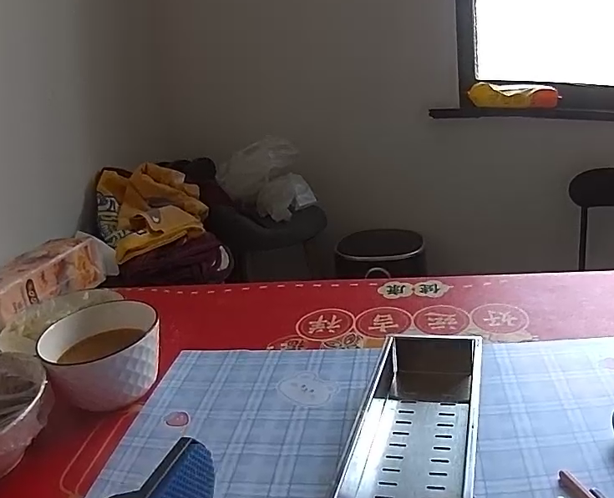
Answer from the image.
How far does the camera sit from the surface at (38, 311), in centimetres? 69.5 cm.
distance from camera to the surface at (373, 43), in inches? 51.7 in.
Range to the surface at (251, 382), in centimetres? 53.2 cm.
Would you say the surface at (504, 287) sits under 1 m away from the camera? Yes.
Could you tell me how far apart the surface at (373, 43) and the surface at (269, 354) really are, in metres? 1.015 m.
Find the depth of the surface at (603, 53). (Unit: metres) 1.309 m.
